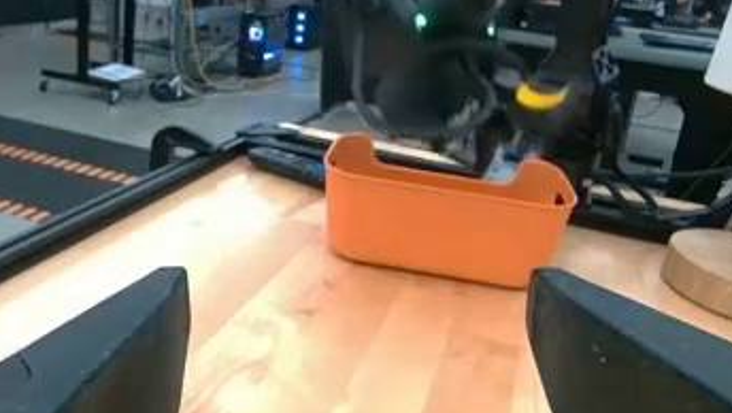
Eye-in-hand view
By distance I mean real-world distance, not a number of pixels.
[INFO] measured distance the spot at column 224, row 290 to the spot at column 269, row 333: 0.066 meters
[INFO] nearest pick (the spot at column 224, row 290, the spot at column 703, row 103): the spot at column 224, row 290
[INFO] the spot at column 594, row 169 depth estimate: 0.744 meters
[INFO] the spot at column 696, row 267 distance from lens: 0.608 meters
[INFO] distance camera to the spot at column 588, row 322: 0.092 meters
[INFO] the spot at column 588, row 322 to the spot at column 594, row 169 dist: 0.688 meters
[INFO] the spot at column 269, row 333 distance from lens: 0.455 meters
